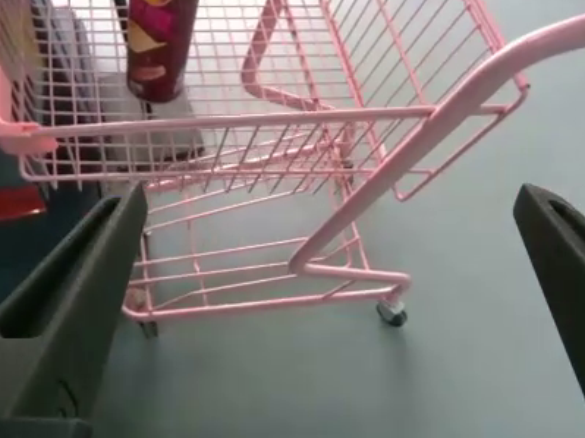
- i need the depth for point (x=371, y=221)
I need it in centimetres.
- Close to 124.1 centimetres.
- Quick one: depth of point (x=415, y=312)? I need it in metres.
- I'd estimate 1.163 metres.
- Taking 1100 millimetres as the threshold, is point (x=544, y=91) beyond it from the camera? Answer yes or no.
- Yes
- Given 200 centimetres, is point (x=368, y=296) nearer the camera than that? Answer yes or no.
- Yes
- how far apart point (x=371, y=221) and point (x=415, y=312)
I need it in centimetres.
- approx 25.0 centimetres
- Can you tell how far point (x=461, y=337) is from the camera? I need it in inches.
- I'd say 45.4 inches.
